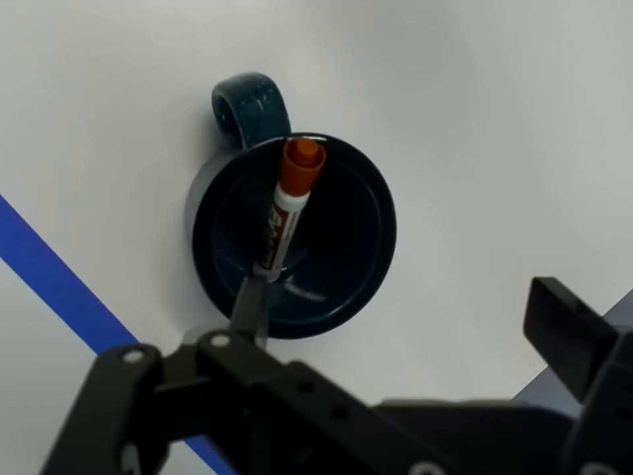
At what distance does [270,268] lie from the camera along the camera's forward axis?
286 mm

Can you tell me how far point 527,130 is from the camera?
0.371 m

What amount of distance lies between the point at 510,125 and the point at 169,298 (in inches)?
10.77

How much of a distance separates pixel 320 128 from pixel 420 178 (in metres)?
0.084

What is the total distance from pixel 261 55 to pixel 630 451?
27.5 centimetres

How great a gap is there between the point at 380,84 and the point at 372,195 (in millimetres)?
113

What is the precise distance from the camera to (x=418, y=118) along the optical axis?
1.111ft

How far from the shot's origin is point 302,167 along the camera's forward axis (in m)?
0.215

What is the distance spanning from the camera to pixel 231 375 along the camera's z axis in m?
0.101

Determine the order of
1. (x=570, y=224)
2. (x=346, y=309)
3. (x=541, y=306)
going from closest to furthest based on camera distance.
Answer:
(x=541, y=306)
(x=346, y=309)
(x=570, y=224)

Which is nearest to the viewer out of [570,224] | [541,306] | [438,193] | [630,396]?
[630,396]

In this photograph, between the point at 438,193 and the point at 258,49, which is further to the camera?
the point at 438,193

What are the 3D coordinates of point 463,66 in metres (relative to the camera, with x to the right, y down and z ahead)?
(0.102, -0.119, 0.341)

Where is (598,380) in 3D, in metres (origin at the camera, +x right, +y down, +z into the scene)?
(0.055, 0.028, 0.095)

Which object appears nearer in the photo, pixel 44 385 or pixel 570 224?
pixel 44 385

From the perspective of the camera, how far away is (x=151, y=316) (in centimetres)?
30.6

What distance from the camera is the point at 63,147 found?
0.270m

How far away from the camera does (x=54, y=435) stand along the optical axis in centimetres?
30.2

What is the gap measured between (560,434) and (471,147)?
0.969ft

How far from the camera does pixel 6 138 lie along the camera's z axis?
0.260 m

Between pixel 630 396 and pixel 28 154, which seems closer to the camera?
pixel 630 396

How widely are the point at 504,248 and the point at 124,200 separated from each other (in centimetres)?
28.3

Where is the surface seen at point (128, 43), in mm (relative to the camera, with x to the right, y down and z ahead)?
(-105, -109, 270)
